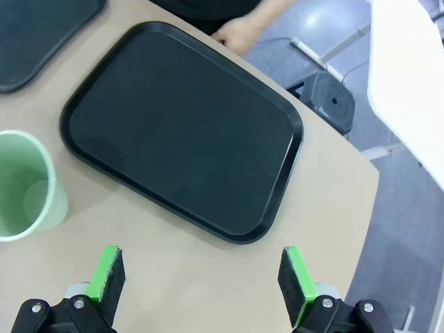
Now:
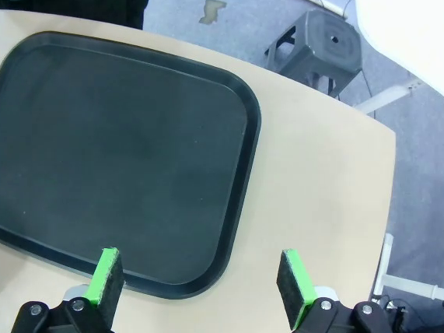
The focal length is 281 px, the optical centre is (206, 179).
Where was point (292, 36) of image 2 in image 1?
[296, 90]
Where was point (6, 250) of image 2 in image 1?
[92, 179]
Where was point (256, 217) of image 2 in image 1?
[288, 200]
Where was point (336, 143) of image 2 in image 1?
[341, 167]
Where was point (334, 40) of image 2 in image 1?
[334, 101]
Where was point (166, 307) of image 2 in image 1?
[219, 252]
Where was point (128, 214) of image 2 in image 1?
[208, 175]
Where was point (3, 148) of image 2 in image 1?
[113, 97]
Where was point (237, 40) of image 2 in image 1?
hidden
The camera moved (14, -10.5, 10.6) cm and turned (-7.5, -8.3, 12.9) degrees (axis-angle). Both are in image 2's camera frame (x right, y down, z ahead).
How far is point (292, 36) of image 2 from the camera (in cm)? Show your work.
In image 1: (296, 90)
Lens distortion: too large to triangulate
Estimated depth ≈ 105.4 cm
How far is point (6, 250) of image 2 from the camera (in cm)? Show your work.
In image 1: (92, 179)
Lens distortion: too large to triangulate
Estimated depth ≈ 27.3 cm
